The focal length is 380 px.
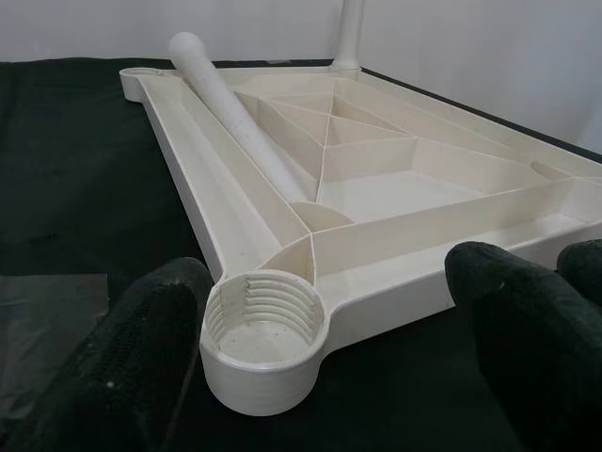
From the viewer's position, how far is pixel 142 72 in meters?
0.477

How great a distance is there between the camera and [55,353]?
158 millimetres

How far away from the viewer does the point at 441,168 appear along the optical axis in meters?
0.339

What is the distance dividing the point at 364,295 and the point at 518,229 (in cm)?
16.5

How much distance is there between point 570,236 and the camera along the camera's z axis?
0.687 feet

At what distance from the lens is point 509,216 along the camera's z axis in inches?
10.16

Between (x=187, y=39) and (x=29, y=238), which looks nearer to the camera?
(x=29, y=238)

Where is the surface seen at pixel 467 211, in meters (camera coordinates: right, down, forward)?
(0.098, -0.010, 0.230)

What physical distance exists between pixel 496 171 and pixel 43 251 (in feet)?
1.089

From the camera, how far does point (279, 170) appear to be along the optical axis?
266mm

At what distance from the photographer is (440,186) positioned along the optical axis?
13.00 inches

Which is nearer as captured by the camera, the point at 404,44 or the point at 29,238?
the point at 29,238

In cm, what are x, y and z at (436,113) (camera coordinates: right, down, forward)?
(14.5, -12.6, 42.1)

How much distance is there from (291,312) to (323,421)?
43mm

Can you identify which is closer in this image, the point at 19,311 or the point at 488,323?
the point at 488,323

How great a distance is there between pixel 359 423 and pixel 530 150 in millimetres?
310

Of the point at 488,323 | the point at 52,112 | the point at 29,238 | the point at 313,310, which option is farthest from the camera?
the point at 52,112

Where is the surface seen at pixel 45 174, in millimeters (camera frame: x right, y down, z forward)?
(-198, -41, 290)

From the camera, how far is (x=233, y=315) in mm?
153

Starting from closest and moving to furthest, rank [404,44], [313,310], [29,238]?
[313,310] → [29,238] → [404,44]

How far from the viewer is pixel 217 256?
0.166m

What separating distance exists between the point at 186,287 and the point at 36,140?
347 mm

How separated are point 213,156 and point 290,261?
15.0cm
